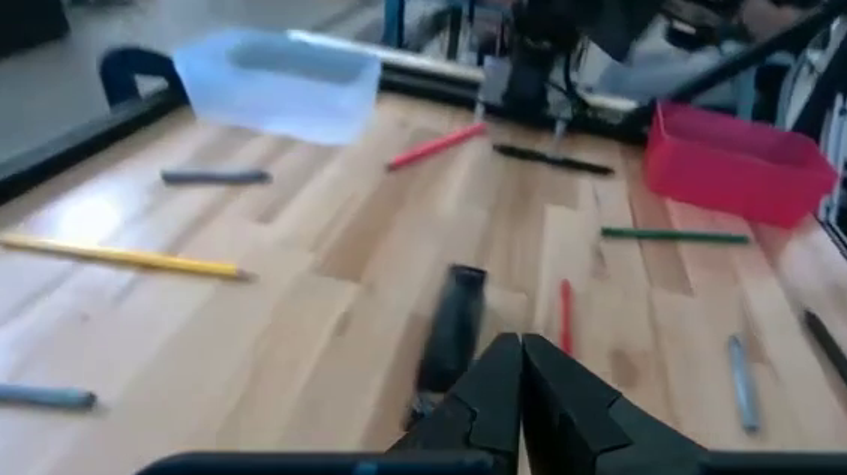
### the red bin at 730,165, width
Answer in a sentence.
Side to side, the width of the red bin at 730,165 is about 189 millimeters.

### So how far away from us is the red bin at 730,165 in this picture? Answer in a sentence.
The red bin at 730,165 has a depth from the camera of 506 millimeters.

